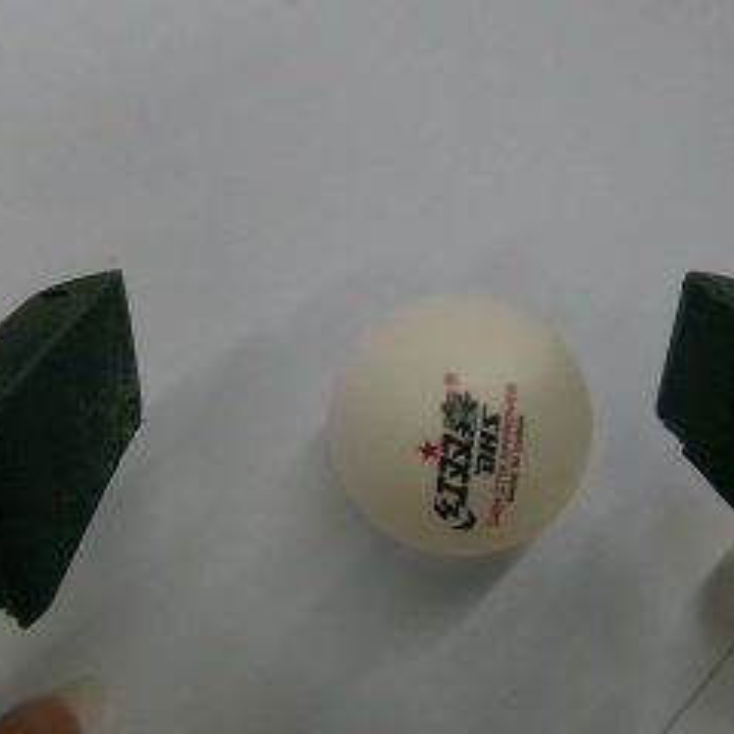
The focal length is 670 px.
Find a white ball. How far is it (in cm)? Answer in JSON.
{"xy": [460, 420], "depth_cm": 8.2}
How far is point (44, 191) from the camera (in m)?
0.128
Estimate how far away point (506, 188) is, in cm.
14.3
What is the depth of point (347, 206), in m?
0.136
